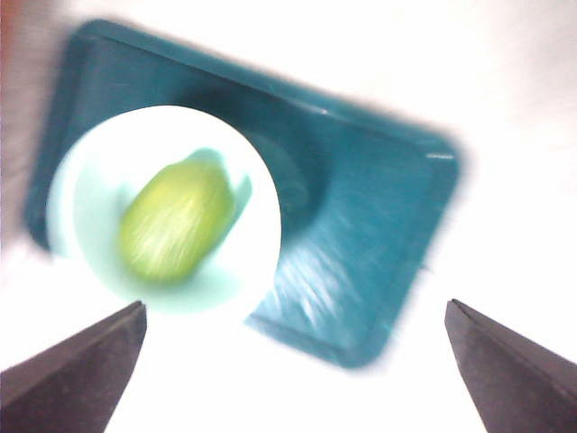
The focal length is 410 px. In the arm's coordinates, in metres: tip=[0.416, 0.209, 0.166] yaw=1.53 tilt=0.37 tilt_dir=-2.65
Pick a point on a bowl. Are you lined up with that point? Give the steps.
Bowl: pixel (90, 188)
Where the gripper would land: (337, 251)
Gap right in the image ≈ -0.131 m
Gap up in the image ≈ 0.038 m
Image right, in the arm's axes = (cos(yaw), sin(yaw)) = (cos(1.53), sin(1.53)) = (0.041, 0.999)
Image up, in the arm's axes = (-sin(yaw), cos(yaw)) = (-0.999, 0.041)
Move = gap right × image right + gap up × image up = -0.131 × (0.041, 0.999) + 0.038 × (-0.999, 0.041) = (-0.043, -0.129) m
Target = tip + move = (0.416, 0.209) + (-0.043, -0.129) = (0.373, 0.080) m
Length of the move = √((-0.043)² + (-0.129)²) = 0.136 m
Lined up (within 0.02 m)? 0.136 ≥ 0.02, so no
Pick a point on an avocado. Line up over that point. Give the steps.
Avocado: pixel (177, 219)
Where the gripper would land: (337, 251)
Gap right in the image ≈ -0.079 m
Gap up in the image ≈ 0.022 m
Image right, in the arm's axes = (cos(yaw), sin(yaw)) = (cos(1.53), sin(1.53)) = (0.041, 0.999)
Image up, in the arm's axes = (-sin(yaw), cos(yaw)) = (-0.999, 0.041)
Move = gap right × image right + gap up × image up = -0.079 × (0.041, 0.999) + 0.022 × (-0.999, 0.041) = (-0.025, -0.078) m
Target = tip + move = (0.416, 0.209) + (-0.025, -0.078) = (0.391, 0.131) m
Length of the move = √((-0.025)² + (-0.078)²) = 0.082 m
Already lined up (within 0.02 m)? 0.082 ≥ 0.02, so no
